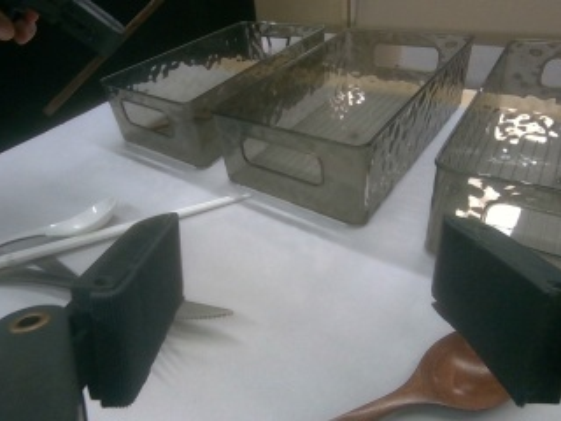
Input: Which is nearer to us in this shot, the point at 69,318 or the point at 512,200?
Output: the point at 69,318
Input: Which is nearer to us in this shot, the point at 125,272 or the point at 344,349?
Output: the point at 125,272
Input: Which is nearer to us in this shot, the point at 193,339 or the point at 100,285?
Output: the point at 100,285
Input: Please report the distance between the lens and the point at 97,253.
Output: 32.6 cm
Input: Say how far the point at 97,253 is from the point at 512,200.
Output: 31.4 cm
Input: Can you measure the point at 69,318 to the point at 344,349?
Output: 19.7 cm
